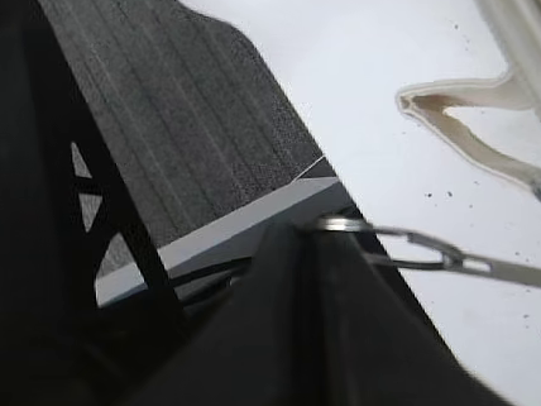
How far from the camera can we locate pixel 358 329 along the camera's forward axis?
0.269 feet

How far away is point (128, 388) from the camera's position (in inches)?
13.86

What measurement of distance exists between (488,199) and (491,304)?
41mm

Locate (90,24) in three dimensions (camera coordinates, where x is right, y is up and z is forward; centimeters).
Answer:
(-41.9, 41.6, 145.3)

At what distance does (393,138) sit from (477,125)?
36 mm

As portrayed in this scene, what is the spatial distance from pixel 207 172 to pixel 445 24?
3.474 feet

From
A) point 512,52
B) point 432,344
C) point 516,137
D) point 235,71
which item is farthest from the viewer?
point 235,71

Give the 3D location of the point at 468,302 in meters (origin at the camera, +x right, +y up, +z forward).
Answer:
(0.080, -0.040, 0.250)

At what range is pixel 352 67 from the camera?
27.5 centimetres

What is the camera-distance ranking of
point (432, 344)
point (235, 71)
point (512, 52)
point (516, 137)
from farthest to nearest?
point (235, 71) → point (516, 137) → point (512, 52) → point (432, 344)

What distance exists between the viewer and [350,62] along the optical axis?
0.903ft

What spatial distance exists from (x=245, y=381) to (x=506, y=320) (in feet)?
0.65

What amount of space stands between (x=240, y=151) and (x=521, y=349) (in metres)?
1.03

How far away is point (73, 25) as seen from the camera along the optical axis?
1481mm

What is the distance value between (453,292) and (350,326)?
18.3 centimetres

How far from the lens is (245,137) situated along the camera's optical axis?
4.065ft

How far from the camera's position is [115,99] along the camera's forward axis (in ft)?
4.65

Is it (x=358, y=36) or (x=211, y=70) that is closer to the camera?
(x=358, y=36)

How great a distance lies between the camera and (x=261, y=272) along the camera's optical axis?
0.320ft

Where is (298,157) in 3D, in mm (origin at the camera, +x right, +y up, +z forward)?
(54, 86, 1177)

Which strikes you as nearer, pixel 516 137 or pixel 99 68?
pixel 516 137

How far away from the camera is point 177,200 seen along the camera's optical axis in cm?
133.4

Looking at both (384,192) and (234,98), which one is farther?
(234,98)
